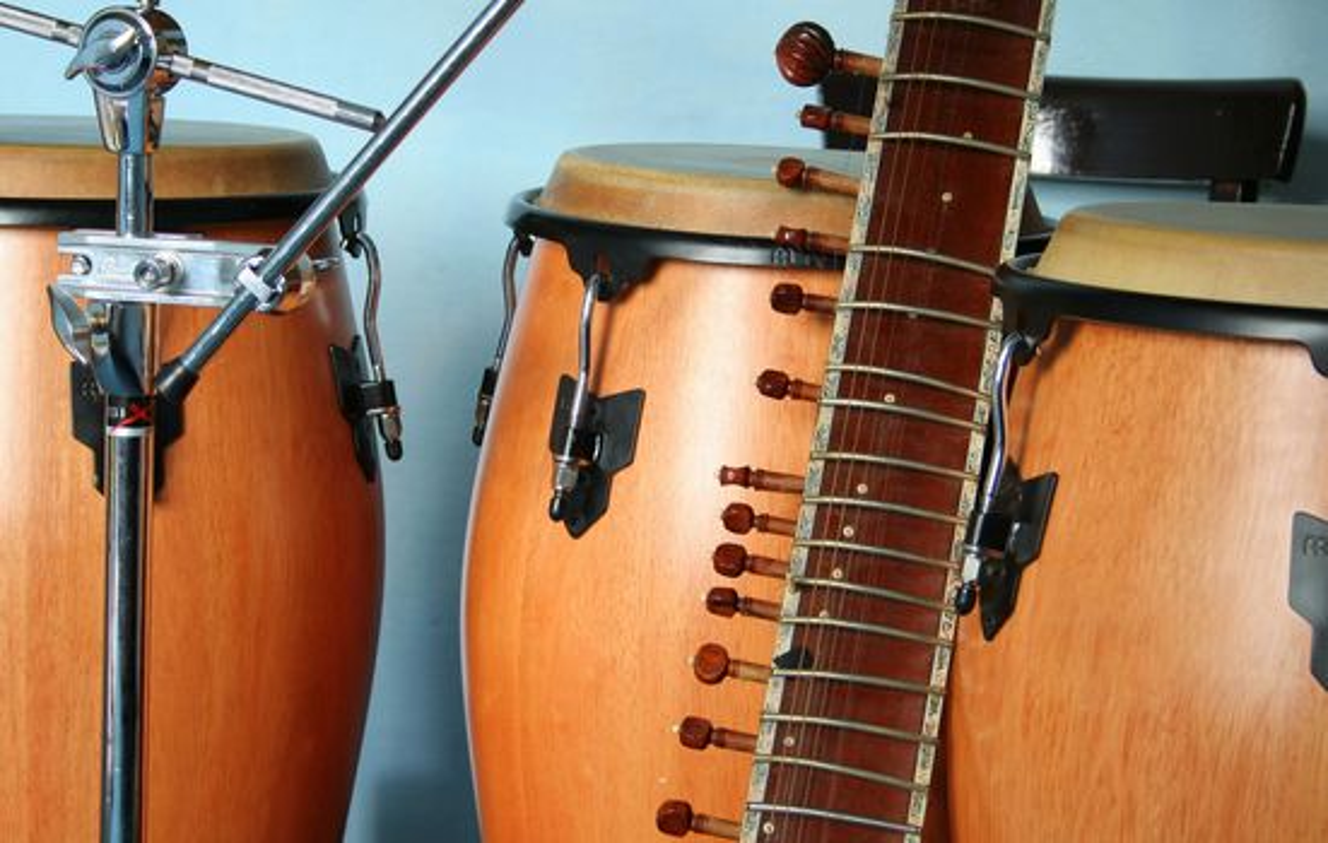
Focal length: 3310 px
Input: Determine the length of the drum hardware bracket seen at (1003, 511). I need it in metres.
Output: 0.156 m
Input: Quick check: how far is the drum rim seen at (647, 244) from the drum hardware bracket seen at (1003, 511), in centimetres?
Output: 31.7 cm
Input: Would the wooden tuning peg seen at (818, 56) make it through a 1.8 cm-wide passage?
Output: no
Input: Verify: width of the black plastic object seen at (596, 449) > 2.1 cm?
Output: yes
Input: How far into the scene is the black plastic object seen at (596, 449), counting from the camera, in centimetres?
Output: 192.2 cm
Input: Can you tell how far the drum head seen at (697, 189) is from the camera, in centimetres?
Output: 189.6 cm
